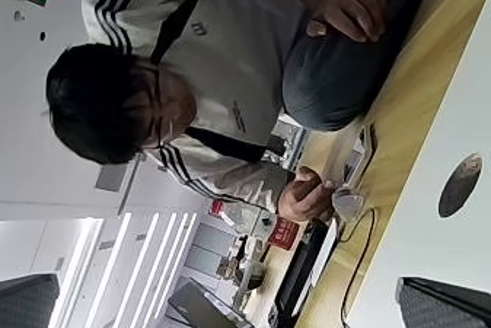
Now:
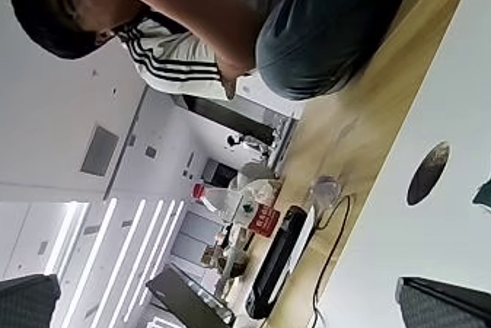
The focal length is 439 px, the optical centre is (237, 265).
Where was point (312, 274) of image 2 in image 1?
[338, 288]
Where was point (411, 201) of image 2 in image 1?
[443, 214]
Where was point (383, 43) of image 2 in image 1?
[399, 53]
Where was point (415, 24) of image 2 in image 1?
[433, 34]
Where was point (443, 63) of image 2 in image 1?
[468, 74]
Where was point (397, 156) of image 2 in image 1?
[423, 168]
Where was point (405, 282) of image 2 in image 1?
on the gripper
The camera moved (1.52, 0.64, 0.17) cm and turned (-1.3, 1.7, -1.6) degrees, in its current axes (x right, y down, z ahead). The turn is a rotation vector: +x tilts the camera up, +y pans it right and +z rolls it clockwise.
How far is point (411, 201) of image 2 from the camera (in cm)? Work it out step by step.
Match in image 1: (443, 214)
Lens distortion: small
Corrected for the turn = (443, 214) rotated by (1.3, -1.7, 1.6) degrees = (429, 210)
Parallax in x = 429 - 411 = 18 px
Pixels from centre = 429 - 237 = 192 px
Depth = (focal length * move right - pixels from centre * move ahead) / parallax = (439 * 1.52 - 192 * 0.17) / 18 = (667.28 - 32.64) / 18 = 634.64 / 18 = 35.3 cm
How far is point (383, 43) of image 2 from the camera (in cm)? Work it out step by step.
Match in image 1: (399, 53)
Lens distortion: small
Corrected for the turn = (399, 53) rotated by (1.3, -1.7, 1.6) degrees = (392, 47)
Parallax in x = 392 - 383 = 9 px, too small to triangulate
Estimated depth ≈ 72.6 cm
